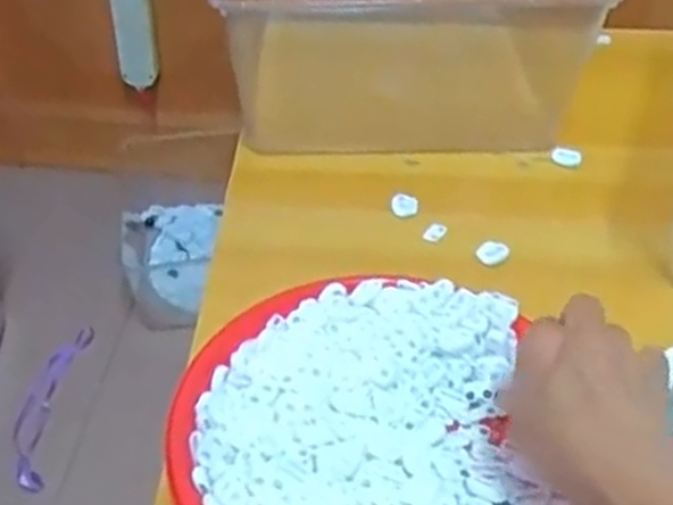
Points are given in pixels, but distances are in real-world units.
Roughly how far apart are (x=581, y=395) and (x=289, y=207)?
0.293 metres

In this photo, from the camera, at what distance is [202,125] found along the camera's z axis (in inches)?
54.97

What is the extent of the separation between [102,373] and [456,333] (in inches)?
28.67

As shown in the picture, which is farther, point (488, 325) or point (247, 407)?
point (488, 325)

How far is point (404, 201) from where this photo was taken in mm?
675

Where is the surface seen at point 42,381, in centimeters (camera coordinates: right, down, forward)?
(-37.7, 16.6, 114.6)

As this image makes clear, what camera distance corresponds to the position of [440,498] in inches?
19.19

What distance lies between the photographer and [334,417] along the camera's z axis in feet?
1.653

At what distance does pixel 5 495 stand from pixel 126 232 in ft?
1.345

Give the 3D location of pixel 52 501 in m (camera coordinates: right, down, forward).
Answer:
(-0.329, 0.288, 1.039)

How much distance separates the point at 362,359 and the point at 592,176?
279 millimetres

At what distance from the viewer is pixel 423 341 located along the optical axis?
55.0 cm

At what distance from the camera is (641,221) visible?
2.189ft

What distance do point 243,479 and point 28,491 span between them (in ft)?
2.161

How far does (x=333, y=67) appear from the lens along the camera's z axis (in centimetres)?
73.5

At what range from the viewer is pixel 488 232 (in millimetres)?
661

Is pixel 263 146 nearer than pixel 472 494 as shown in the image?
No

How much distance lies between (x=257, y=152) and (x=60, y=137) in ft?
2.613

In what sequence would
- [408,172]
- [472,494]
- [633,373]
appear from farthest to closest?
[408,172] > [472,494] > [633,373]

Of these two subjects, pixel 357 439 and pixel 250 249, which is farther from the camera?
pixel 250 249

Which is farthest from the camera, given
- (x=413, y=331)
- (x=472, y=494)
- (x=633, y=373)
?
(x=413, y=331)

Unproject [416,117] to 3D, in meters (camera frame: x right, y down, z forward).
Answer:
(0.065, -0.112, 0.759)

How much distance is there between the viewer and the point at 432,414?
0.527m
